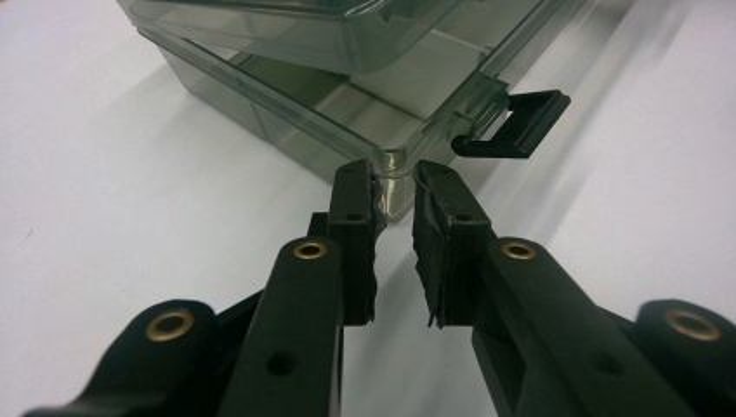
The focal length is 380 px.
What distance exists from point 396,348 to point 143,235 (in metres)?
0.102

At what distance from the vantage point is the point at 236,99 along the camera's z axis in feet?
0.466

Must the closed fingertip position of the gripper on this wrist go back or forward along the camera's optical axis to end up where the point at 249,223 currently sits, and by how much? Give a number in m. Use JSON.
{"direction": "forward", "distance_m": 0.031}

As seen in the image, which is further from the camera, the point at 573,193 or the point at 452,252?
the point at 573,193

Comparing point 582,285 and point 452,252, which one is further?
point 582,285

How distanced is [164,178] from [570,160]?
0.160 metres

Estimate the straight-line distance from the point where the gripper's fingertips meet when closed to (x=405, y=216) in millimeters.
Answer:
24

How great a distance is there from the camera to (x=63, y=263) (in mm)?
137

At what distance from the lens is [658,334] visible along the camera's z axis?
56mm

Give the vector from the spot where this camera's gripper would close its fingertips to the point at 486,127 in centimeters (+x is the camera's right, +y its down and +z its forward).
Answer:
(3.2, -2.0, 0.9)

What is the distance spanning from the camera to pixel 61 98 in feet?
0.612

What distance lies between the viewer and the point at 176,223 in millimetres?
141

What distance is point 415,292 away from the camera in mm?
119

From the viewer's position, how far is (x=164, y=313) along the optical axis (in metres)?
0.061

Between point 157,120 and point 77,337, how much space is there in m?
0.097

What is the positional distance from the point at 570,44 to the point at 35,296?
0.787 ft

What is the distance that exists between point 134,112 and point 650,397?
20.7cm

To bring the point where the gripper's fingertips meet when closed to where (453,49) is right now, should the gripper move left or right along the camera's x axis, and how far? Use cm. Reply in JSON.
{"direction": "right", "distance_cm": 2.1}

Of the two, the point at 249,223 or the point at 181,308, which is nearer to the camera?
the point at 181,308

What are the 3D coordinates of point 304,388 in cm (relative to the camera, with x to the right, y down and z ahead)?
(-0.8, 2.2, 4.6)

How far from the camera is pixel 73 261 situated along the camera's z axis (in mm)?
136

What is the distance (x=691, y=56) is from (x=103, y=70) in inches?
11.09

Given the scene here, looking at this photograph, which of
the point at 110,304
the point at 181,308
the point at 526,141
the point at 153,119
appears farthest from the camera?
the point at 153,119

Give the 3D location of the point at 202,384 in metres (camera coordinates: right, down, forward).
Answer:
(-0.024, 0.026, 0.054)

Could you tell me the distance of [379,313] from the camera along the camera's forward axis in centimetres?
11.7

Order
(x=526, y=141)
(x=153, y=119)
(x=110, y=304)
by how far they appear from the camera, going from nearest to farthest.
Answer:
(x=526, y=141), (x=110, y=304), (x=153, y=119)

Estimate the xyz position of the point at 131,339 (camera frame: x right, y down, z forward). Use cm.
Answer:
(-3.5, 2.0, 5.6)
